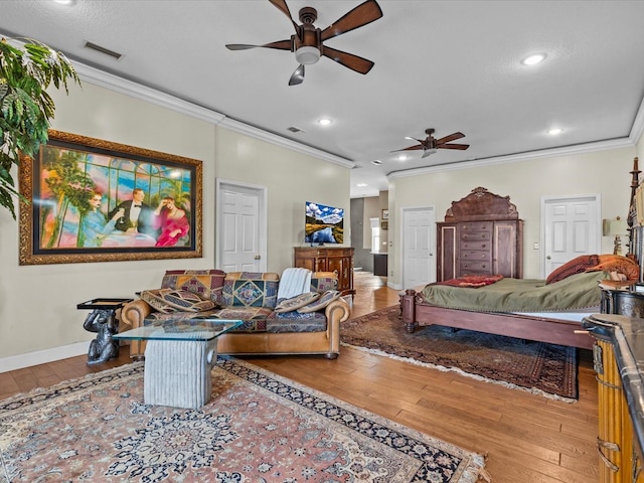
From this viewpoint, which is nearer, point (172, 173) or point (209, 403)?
point (209, 403)

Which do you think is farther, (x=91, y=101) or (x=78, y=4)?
(x=91, y=101)

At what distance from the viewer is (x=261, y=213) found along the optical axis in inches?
206

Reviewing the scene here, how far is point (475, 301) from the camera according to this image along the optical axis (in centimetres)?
364

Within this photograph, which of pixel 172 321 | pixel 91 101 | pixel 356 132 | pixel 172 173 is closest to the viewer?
pixel 172 321

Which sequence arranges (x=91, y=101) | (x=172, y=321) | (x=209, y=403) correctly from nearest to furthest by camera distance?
(x=209, y=403) < (x=172, y=321) < (x=91, y=101)

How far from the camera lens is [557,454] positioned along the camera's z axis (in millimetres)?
1831

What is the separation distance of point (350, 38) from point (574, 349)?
3799 mm

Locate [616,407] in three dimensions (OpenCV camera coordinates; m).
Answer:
(0.93, 0.52, 1.06)

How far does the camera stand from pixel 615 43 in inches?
111

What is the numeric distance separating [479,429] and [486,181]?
18.6 ft

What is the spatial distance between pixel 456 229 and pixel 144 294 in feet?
17.6

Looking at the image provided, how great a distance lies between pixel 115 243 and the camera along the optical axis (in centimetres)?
361

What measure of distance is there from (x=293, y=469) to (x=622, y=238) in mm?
6205

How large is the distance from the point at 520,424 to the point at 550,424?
19cm

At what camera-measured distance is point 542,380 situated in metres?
2.76

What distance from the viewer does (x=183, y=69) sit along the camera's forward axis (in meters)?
3.38

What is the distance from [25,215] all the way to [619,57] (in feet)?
18.2

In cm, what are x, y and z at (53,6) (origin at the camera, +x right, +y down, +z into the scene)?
(-198, -173, 248)

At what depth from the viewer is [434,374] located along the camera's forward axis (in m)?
2.89

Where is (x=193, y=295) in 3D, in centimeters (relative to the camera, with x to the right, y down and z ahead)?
(-135, 57, 353)

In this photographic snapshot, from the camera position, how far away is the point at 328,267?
562cm

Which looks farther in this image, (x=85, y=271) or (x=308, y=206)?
(x=308, y=206)
